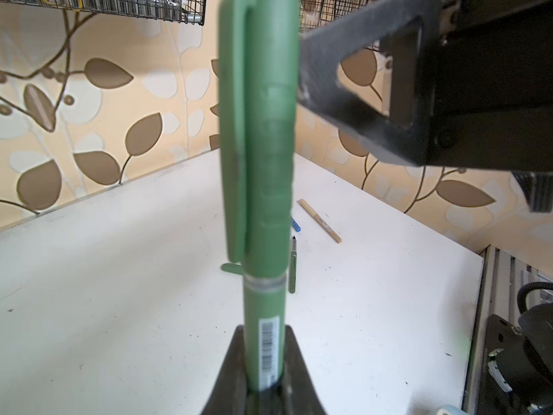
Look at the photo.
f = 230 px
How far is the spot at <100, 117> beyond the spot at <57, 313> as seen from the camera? 14.3 cm
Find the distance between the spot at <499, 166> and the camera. 8.9 cm
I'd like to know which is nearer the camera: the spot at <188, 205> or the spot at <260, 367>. the spot at <260, 367>
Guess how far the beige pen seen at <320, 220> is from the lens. 53.7 cm
